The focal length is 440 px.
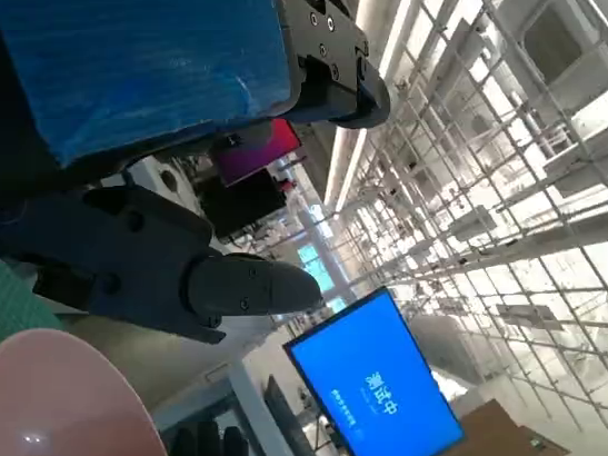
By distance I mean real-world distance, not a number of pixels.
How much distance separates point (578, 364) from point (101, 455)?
483.4 cm

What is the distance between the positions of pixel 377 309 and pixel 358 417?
1.047 feet

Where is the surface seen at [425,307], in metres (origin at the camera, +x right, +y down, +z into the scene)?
(1.651, 1.084, 5.951)

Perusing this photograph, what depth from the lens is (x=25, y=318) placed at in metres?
0.436

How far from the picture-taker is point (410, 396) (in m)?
1.283

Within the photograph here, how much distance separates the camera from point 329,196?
5887mm

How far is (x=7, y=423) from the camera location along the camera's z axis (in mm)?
297

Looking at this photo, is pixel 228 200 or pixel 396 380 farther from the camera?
pixel 228 200

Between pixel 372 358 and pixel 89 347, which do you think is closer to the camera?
pixel 89 347

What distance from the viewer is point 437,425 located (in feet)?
4.235

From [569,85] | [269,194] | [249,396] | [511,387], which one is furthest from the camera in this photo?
[511,387]

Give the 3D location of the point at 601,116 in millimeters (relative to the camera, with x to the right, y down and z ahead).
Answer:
(1725, -647, 2513)

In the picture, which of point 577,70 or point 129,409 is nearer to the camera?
point 129,409

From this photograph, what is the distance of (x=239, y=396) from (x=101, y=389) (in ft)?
2.653

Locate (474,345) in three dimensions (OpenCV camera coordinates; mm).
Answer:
(2209, 1525, 5656)

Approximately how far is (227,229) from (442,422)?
1.158 meters

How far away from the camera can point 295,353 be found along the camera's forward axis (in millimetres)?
1248

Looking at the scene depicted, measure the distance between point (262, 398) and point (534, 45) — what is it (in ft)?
8.761

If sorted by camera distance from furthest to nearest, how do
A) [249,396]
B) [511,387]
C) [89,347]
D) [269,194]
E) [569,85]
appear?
1. [511,387]
2. [569,85]
3. [269,194]
4. [249,396]
5. [89,347]

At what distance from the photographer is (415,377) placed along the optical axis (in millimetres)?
1285

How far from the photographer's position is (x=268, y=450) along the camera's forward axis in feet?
3.549

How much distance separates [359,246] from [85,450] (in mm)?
5673

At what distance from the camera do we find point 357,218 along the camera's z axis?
595.0cm
